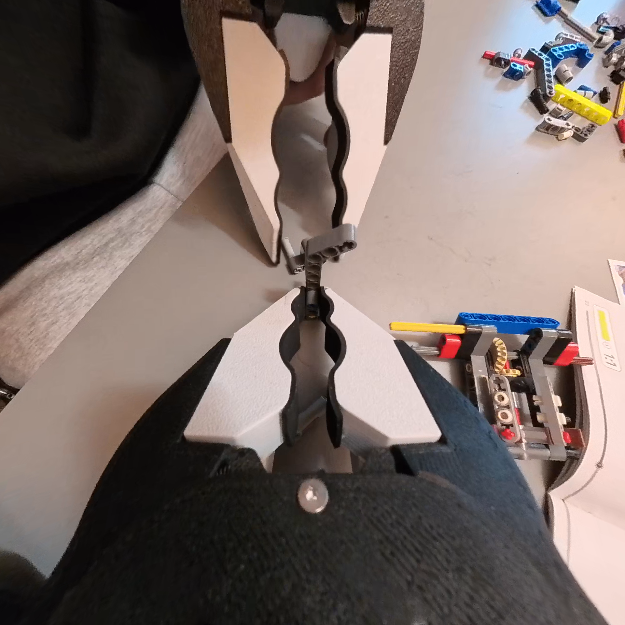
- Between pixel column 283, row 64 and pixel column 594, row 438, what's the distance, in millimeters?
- 228 mm
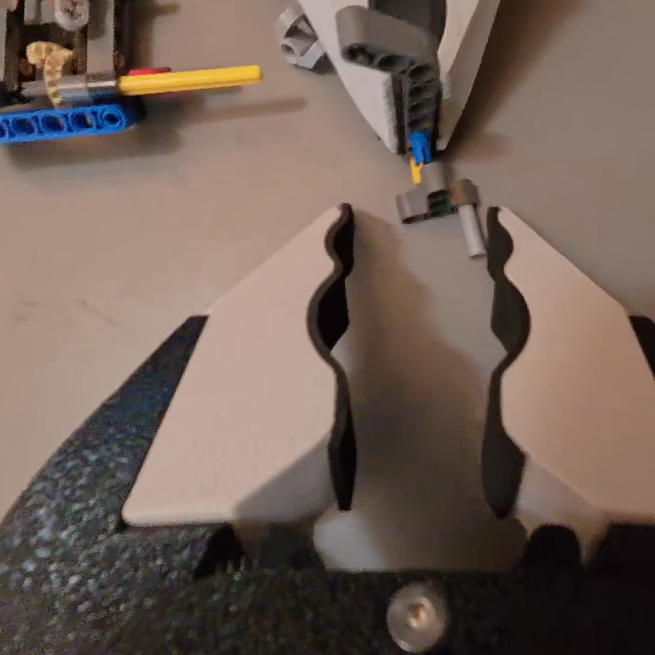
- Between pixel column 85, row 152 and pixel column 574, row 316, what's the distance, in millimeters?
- 159 mm
